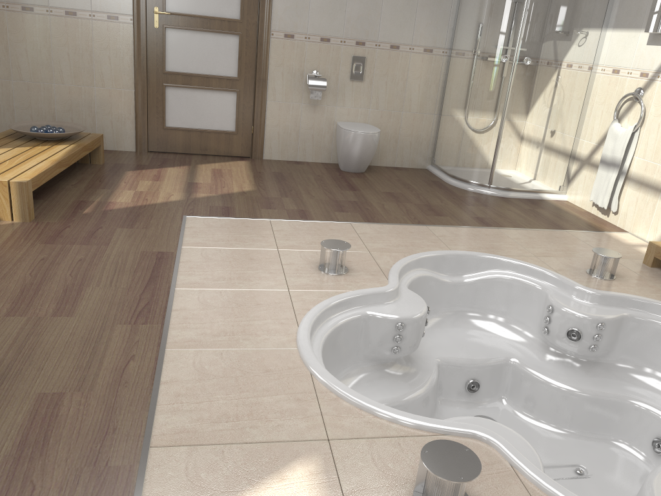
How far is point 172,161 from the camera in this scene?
461cm

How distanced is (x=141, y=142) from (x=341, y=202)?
6.32 feet

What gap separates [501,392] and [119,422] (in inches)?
81.2

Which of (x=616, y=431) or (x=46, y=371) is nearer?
(x=46, y=371)

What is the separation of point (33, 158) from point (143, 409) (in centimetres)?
234

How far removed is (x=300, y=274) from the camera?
8.97 ft

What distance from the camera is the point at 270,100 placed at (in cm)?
487

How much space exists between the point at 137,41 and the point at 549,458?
407 centimetres

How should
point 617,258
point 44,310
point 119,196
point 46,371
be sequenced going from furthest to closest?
1. point 119,196
2. point 617,258
3. point 44,310
4. point 46,371

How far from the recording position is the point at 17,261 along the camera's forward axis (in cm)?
255

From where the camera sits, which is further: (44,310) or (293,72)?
(293,72)

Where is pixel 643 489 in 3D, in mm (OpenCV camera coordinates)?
(1194, 923, 2186)

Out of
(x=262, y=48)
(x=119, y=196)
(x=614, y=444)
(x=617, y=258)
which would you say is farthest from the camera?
(x=262, y=48)

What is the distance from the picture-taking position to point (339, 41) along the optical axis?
15.7 ft

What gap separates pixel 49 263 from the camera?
257 centimetres

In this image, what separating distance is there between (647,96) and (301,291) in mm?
2891

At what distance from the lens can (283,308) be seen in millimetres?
2381

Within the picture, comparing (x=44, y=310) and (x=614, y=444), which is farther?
(x=614, y=444)

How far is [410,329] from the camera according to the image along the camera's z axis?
2561mm

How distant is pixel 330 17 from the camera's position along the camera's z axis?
15.5 feet

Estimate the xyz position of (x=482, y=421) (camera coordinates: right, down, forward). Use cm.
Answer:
(50, 57, 187)

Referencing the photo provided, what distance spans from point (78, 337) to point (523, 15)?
12.3 ft

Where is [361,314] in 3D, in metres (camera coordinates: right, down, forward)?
(0.14, 0.29, 2.52)
